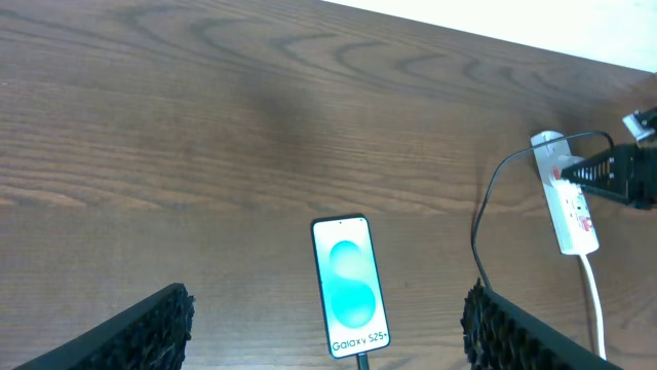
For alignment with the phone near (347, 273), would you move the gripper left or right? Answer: Right.
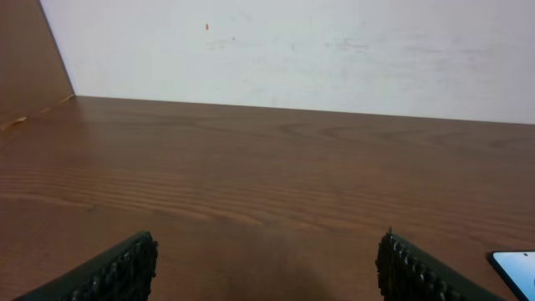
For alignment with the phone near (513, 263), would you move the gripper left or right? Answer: Right.
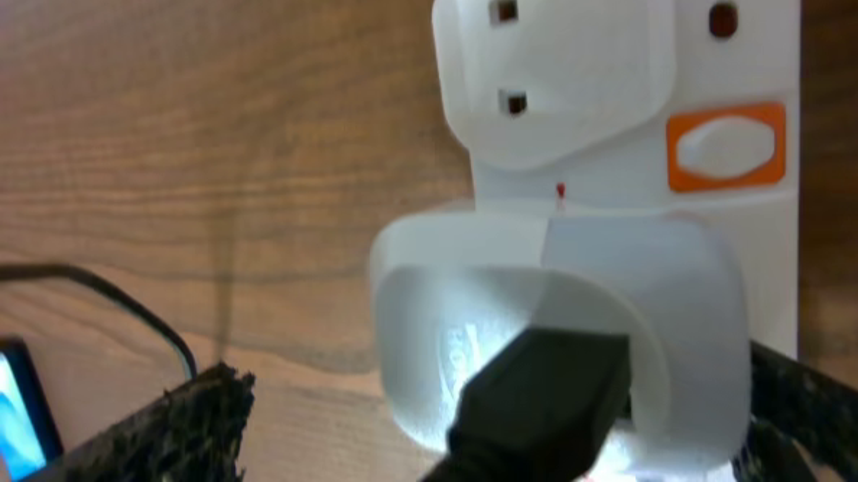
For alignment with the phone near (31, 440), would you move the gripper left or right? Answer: Left.
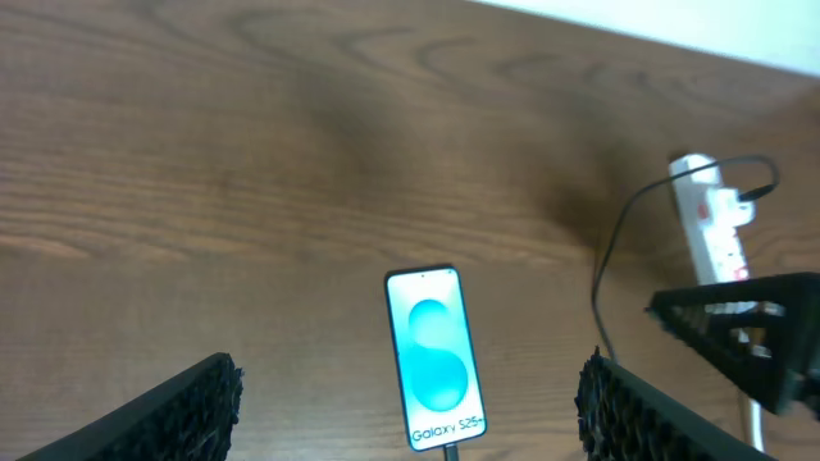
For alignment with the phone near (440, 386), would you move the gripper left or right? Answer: Right.
